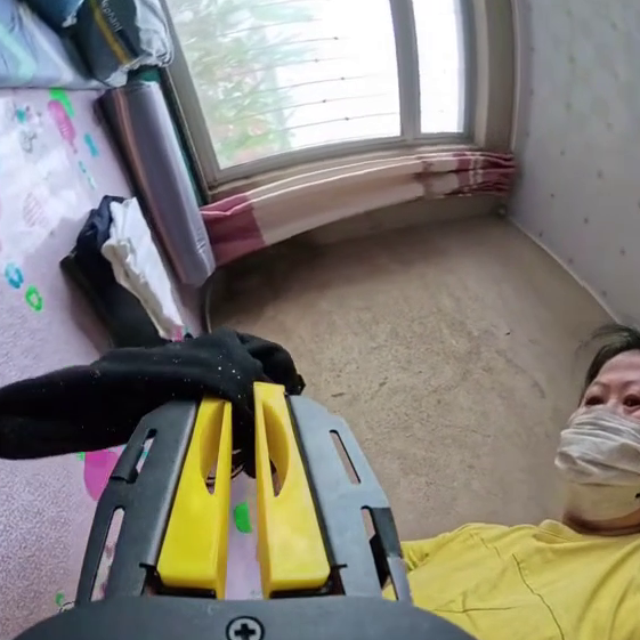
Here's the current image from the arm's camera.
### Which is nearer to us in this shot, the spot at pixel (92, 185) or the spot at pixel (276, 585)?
spot at pixel (276, 585)

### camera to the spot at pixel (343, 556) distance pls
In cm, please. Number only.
5.9

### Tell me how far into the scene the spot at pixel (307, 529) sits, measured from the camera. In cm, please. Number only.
6.4

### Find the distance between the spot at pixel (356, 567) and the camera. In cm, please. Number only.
5.7

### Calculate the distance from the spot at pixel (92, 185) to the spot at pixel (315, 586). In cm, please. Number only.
81.2

